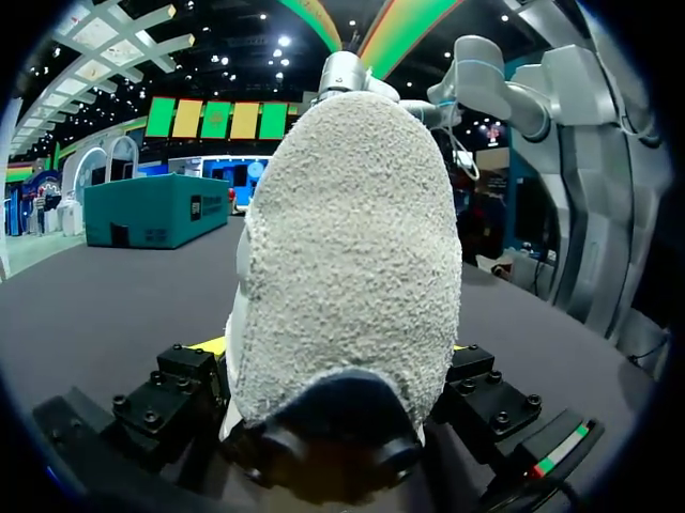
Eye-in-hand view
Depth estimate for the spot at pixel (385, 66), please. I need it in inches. 155.5 in
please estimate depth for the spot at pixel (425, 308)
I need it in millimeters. 50 mm
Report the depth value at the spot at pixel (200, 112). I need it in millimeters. 4150 mm
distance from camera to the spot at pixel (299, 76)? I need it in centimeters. 453.3 cm
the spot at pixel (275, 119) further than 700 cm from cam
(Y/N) N
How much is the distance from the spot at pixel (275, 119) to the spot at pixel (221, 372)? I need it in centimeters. 625.6 cm
